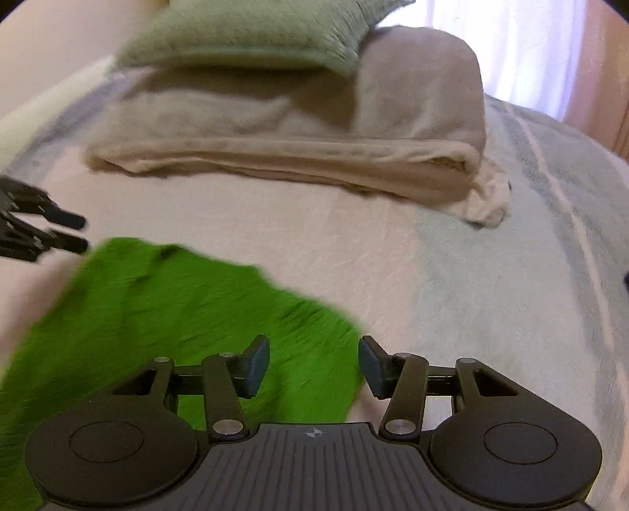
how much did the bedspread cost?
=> Can't tell the bedspread's price from a photo.
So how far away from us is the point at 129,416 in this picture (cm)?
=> 5.4 centimeters
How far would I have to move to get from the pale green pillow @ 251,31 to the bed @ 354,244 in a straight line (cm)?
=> 27.9 centimeters
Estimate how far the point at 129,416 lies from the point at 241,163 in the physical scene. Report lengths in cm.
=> 30.7 centimeters
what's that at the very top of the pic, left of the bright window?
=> a pale green pillow
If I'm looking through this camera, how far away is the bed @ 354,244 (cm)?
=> 25.0 centimeters
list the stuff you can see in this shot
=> bed, pillows, green cloth, curtain, black grippers
